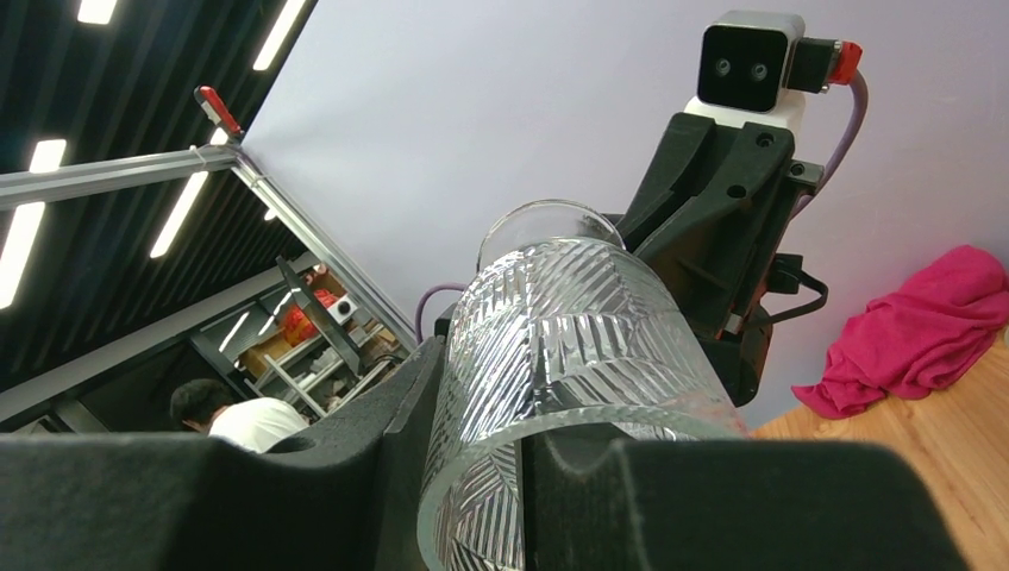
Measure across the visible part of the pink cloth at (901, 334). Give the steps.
Physical size ≈ 12.8 cm
Endpoints: (878, 298), (935, 388)
Size in the image = √((935 - 878)² + (388 - 298)²) = 107 px
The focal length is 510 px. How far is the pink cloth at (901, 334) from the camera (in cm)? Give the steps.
Distance from the camera = focal length × physical size / size in the image = 510 × 12.8 / 107 = 61.0 cm
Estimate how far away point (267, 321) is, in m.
4.48
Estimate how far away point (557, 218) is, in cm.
19.7
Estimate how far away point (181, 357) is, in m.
4.23
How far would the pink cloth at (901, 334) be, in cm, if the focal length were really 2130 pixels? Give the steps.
Distance from the camera = focal length × physical size / size in the image = 2130 × 12.8 / 107 = 254.8 cm
